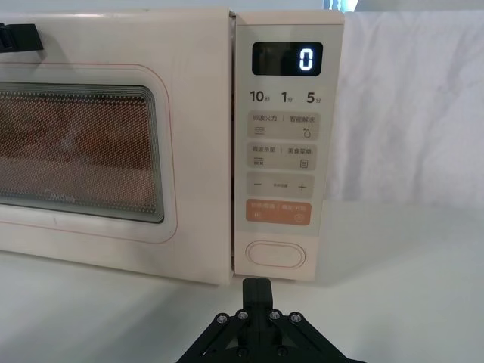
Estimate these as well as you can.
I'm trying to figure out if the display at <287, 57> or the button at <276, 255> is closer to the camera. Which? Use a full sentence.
Of the button at <276, 255> and the display at <287, 57>, the one nearer the lens is the display.
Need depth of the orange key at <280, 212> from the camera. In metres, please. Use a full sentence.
The orange key at <280, 212> appears at a camera distance of 0.274 metres.
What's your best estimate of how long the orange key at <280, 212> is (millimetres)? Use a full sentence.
In the real world, the longest dimension of the orange key at <280, 212> is about 59 millimetres.
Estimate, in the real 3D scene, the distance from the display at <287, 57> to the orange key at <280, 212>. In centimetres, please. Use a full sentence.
A straight line from the display at <287, 57> to the orange key at <280, 212> would be 13.2 centimetres long.
